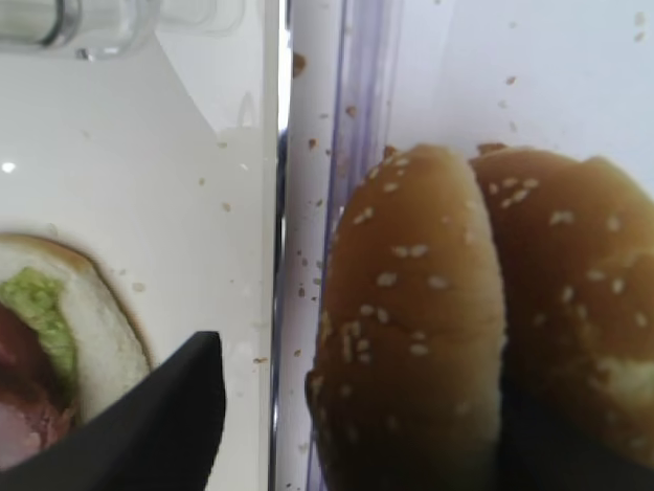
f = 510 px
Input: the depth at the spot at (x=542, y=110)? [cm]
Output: 14.8
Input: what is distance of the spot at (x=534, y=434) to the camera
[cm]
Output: 8.1
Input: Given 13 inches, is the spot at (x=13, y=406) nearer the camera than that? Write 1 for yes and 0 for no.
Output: 1
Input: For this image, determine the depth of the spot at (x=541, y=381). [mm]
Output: 91
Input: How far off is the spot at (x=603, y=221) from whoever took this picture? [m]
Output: 0.091
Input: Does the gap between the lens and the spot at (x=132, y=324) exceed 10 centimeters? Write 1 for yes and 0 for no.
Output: 1
